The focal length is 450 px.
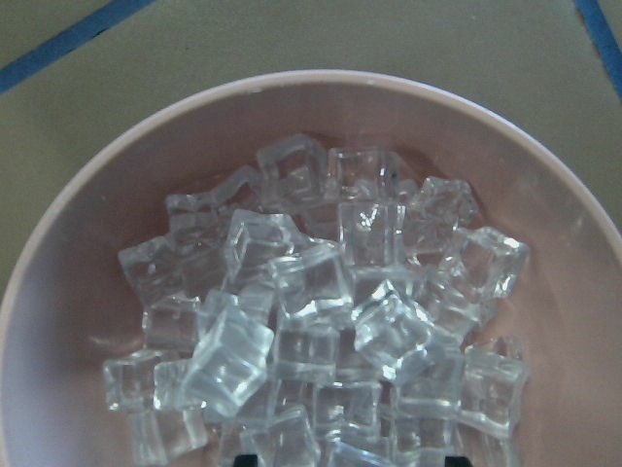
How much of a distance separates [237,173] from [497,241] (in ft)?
0.340

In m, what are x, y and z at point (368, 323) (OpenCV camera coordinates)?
(0.019, 0.031, 0.151)

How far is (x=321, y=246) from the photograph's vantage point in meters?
0.168

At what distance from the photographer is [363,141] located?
0.166 meters

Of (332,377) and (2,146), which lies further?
(2,146)

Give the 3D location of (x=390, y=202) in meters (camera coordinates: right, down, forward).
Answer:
(0.030, -0.011, 0.170)

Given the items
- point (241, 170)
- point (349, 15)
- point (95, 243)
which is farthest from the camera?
point (349, 15)

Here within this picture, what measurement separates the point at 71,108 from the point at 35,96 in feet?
0.061

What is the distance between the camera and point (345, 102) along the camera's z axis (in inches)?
5.35

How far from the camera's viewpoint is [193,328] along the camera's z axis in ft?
0.601

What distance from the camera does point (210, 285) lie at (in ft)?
0.601

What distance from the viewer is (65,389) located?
16.0 centimetres

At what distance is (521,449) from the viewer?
18.1cm

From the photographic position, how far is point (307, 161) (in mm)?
172

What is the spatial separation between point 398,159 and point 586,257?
0.071 metres

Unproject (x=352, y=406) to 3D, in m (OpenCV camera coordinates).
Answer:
(0.015, 0.065, 0.169)

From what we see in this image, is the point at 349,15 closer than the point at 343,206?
No

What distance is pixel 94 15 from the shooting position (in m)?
0.217

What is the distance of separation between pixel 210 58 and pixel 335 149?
9.3 centimetres

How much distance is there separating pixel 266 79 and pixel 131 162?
4.8 centimetres

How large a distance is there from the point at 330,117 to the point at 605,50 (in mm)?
160

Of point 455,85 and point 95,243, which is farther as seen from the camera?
point 455,85

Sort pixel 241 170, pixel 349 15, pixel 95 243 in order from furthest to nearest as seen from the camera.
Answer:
pixel 349 15 → pixel 241 170 → pixel 95 243
